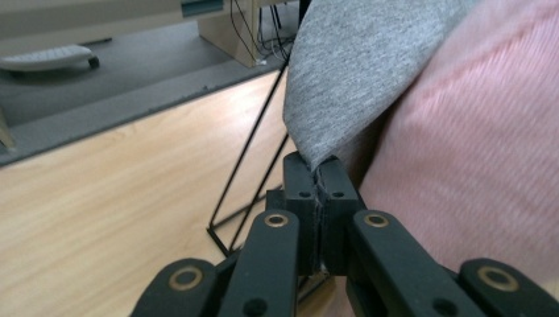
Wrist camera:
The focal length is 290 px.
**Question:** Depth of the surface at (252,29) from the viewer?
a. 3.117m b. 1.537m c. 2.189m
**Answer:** b.

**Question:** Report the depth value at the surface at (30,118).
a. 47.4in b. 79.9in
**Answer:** a.

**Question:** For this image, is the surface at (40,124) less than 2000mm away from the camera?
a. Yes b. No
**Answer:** a.

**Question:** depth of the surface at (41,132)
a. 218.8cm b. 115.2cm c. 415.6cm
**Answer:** b.

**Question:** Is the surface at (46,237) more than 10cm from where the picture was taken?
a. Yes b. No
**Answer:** a.

